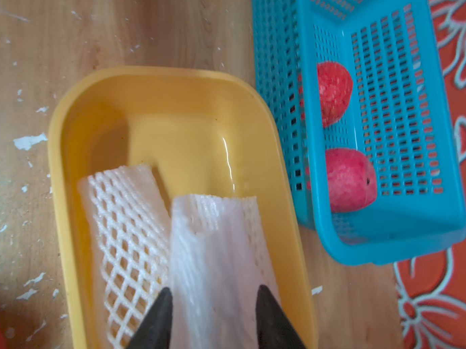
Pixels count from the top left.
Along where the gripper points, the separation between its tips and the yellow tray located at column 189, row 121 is 16 centimeters.
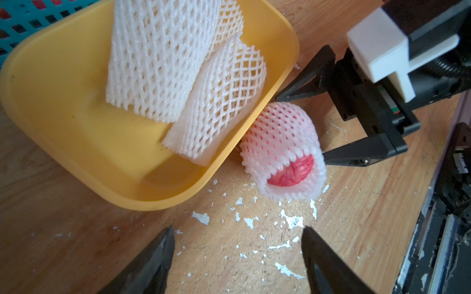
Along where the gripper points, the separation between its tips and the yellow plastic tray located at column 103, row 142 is 9 centimeters.
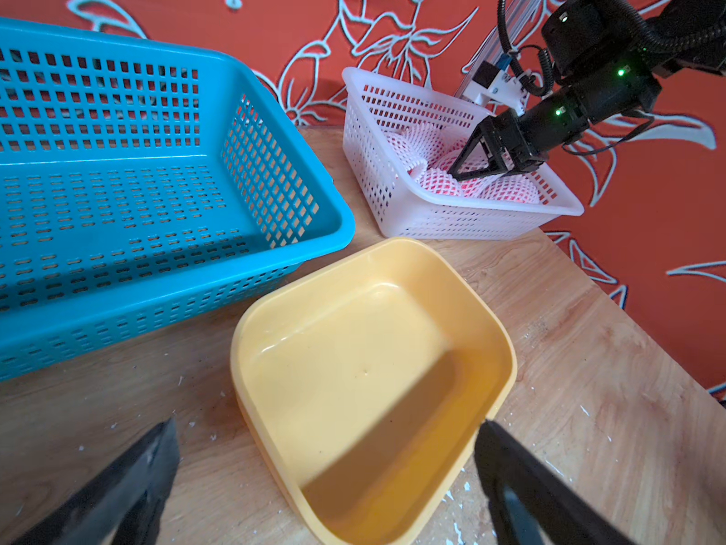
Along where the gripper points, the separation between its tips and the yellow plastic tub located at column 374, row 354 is 17 centimeters.
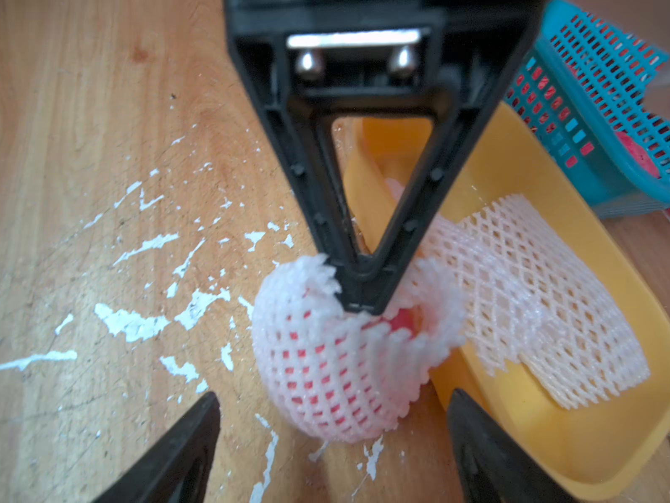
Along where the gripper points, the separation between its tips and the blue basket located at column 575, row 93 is 16 centimeters.
